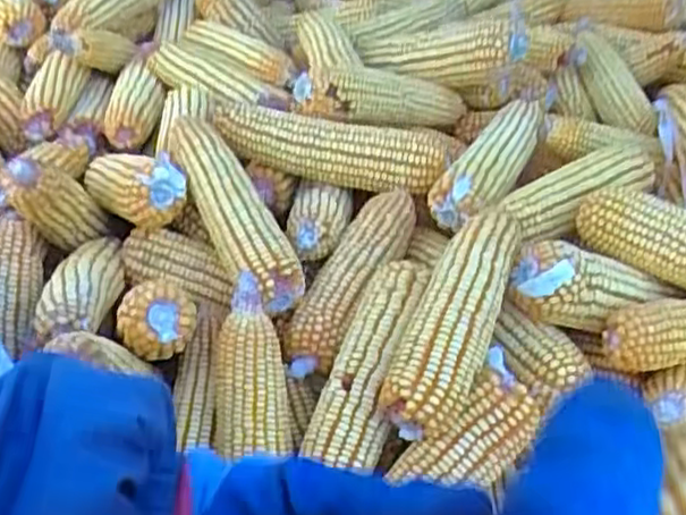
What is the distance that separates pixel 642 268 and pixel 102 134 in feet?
1.762

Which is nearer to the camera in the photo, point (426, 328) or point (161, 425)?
point (161, 425)

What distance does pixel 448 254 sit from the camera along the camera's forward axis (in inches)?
22.73

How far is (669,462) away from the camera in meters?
0.203

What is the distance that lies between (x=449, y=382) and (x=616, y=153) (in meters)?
0.305

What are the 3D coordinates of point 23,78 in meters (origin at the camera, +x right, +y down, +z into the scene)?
(-0.389, -0.217, 0.949)

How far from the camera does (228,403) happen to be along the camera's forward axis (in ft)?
1.870

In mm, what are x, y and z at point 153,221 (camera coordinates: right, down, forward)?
(-162, -30, 671)

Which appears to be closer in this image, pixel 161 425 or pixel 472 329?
pixel 161 425

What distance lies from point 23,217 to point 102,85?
312 mm

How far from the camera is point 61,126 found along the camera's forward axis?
82.1 centimetres

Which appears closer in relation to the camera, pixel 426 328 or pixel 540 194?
pixel 426 328

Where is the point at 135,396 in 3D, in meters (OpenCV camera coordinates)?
(-0.088, 0.059, 0.331)

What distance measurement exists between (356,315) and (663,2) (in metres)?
0.615

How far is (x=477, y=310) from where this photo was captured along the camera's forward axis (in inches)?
21.53

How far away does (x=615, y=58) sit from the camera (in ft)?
2.830

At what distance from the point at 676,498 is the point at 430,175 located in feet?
1.736

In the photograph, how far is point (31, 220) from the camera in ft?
2.121

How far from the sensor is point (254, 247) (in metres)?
0.625

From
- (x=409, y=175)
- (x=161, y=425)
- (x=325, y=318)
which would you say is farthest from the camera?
(x=409, y=175)

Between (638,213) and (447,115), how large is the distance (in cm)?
24.4

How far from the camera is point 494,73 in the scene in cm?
75.3

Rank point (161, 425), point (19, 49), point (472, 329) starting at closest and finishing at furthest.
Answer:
point (161, 425)
point (472, 329)
point (19, 49)
